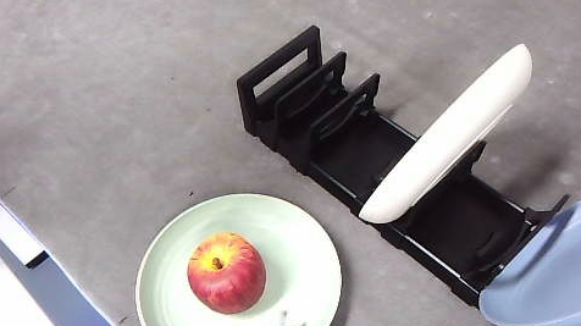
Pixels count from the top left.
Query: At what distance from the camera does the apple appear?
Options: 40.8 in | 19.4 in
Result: 19.4 in
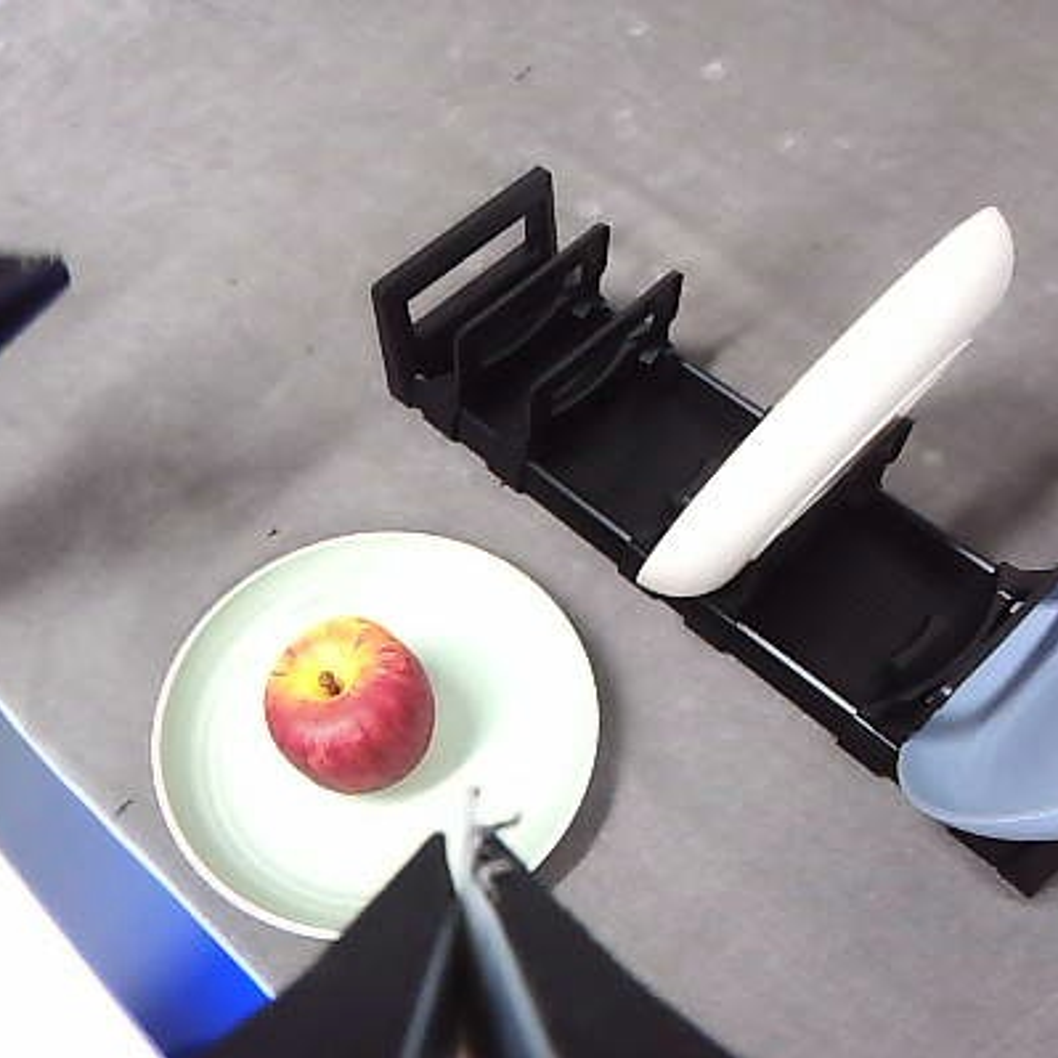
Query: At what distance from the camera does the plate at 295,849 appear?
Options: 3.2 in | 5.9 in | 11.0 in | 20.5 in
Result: 20.5 in
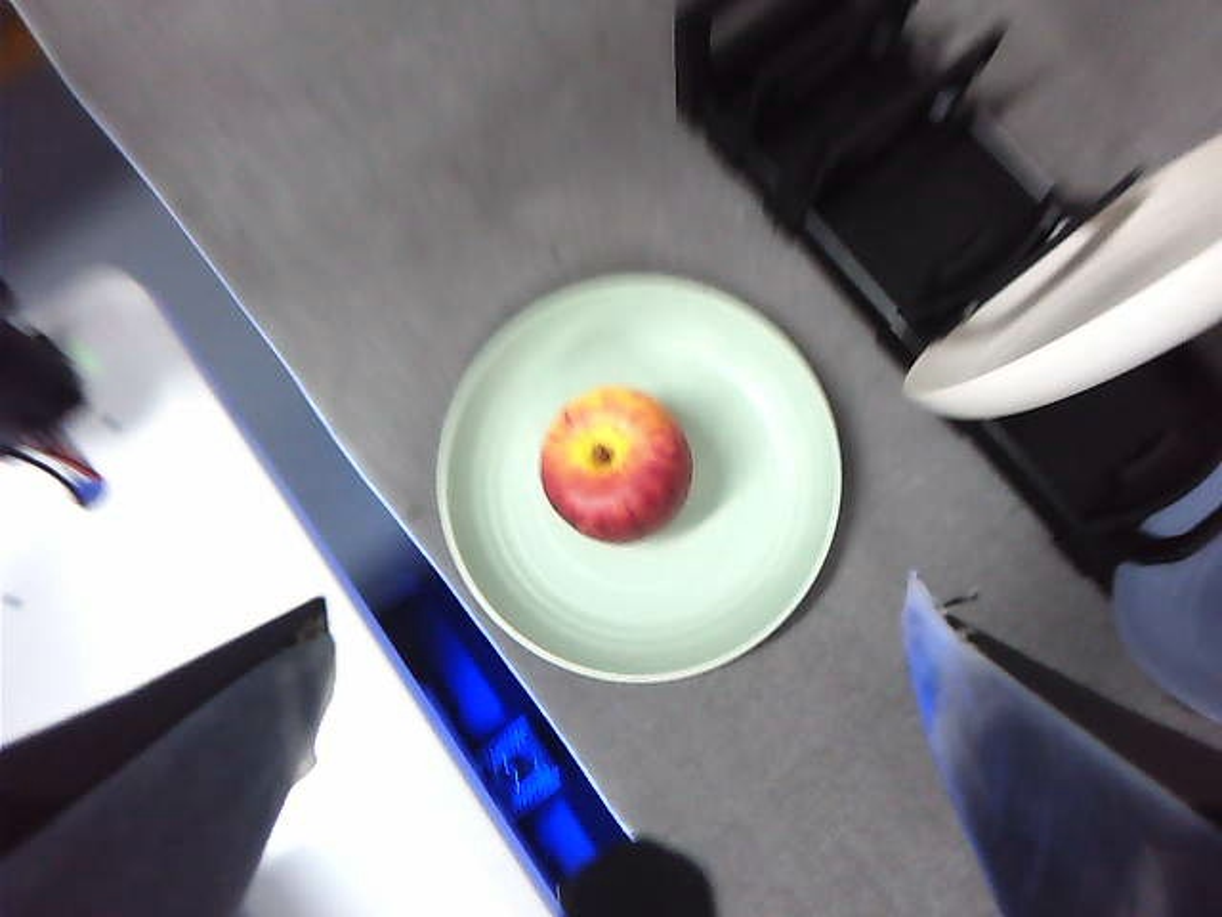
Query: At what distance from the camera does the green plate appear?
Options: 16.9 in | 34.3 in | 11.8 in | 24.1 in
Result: 16.9 in
